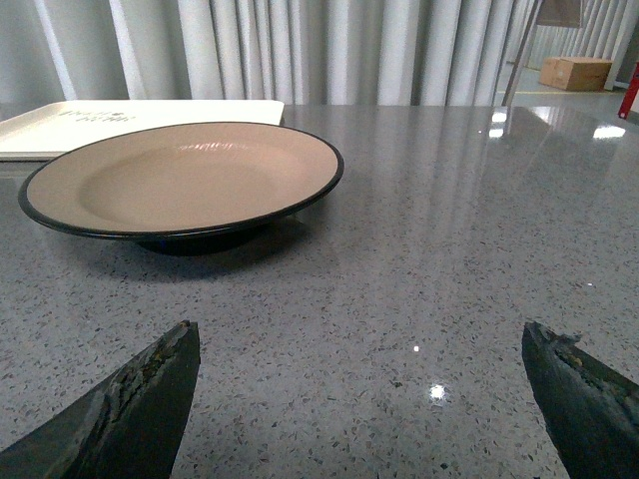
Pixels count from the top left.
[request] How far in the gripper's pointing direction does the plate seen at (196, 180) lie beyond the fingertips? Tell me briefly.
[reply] Estimated 25.5 cm.
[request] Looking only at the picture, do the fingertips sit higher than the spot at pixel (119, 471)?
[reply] Yes.
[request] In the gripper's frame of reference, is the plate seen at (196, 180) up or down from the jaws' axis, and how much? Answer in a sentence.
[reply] The up/down move of the end effector in its own frame that lines it up with the plate seen at (196, 180) is 5.7 cm down.
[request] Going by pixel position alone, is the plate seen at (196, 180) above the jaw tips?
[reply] Yes.
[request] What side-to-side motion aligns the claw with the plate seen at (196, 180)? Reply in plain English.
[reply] 11.8 cm to the left to line up with the plate seen at (196, 180).
